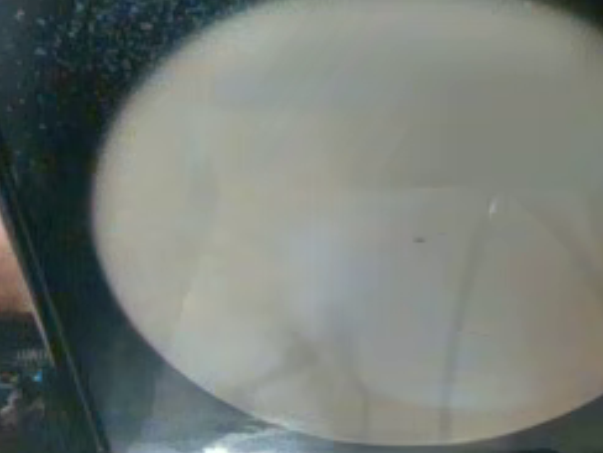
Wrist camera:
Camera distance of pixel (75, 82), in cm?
Pixel (75, 82) sits about 6.6 cm away.
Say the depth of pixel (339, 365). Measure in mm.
That's 83 mm.
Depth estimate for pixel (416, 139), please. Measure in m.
Roughly 0.067 m.
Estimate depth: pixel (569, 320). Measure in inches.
3.0 in, roughly.
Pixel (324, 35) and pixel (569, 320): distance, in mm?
Roughly 37 mm in a straight line.
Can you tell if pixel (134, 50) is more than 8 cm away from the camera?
no
